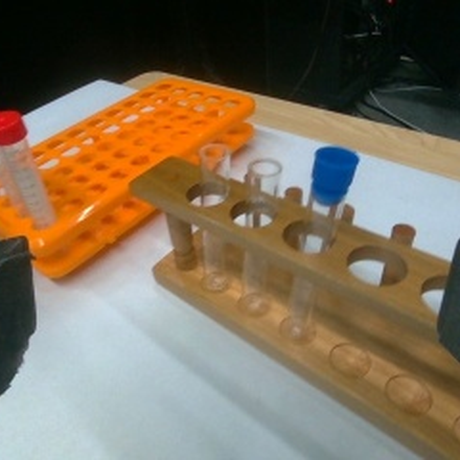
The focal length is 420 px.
1. If this image were rotated a full 360 degrees, on which side of the red cap at pixel (8, 131) would the blue cap at pixel (332, 167) be, right or left?
Right
2. For someone standing opposite the camera and facing it, is the blue cap at pixel (332, 167) to their right or left of the red cap at pixel (8, 131)?
Left
